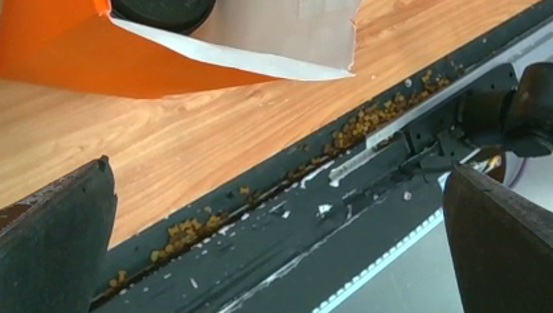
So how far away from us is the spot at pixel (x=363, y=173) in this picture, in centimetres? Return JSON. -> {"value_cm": 58.8}
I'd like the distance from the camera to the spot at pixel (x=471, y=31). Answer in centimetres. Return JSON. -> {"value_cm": 67.2}
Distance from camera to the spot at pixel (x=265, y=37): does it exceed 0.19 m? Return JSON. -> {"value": true}
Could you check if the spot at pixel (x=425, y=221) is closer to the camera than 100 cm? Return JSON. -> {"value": true}
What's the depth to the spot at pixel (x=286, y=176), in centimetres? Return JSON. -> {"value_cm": 54.8}
